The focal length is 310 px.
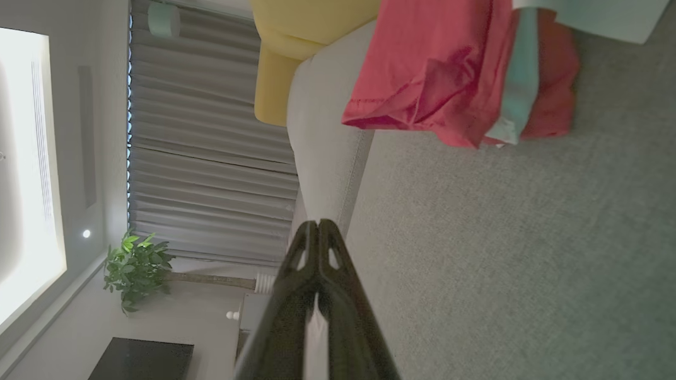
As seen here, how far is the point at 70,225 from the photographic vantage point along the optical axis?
9.680 feet

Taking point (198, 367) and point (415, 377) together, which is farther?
point (198, 367)

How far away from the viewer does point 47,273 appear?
2678 millimetres

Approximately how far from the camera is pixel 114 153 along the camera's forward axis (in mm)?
3360

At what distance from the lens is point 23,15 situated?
202.0 centimetres

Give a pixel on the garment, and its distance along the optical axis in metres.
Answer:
(434,48), 0.153 metres

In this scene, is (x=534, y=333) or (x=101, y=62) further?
(x=101, y=62)

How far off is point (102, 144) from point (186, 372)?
8.621 feet

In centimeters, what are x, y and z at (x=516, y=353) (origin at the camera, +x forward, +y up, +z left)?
(13.9, -7.3, -7.9)

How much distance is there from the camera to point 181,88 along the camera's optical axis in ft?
10.841

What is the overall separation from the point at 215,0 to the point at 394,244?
3025 millimetres

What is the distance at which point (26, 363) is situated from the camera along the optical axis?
7.097ft

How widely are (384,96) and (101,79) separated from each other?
4.013 metres

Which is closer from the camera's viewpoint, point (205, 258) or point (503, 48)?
point (503, 48)

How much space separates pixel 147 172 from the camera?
138.48 inches

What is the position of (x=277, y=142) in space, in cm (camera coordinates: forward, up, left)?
(367.0, 56.7, 72.3)

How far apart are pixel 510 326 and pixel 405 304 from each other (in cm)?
9.2

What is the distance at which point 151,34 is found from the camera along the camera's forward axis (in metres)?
3.097
